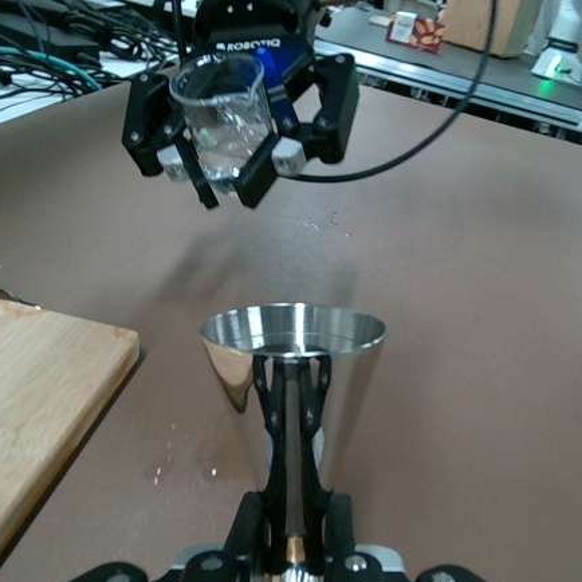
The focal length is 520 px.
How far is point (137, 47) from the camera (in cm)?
93.2
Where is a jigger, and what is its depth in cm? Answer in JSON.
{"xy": [293, 365], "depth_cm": 11.5}
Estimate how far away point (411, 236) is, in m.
0.54
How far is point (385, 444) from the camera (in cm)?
29.5
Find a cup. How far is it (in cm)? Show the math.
Position in the image: (219, 87)
Opposite edges: (190, 129), (265, 98)
Apparent size = √((265 − 190)² + (129 − 98)²) = 81 px
Real size ≈ 4.1 cm
Depth = focal length × real size ÷ apparent size = 520 × 4.1 ÷ 81 = 26.3 cm
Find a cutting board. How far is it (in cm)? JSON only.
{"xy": [4, 382], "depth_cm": 25.0}
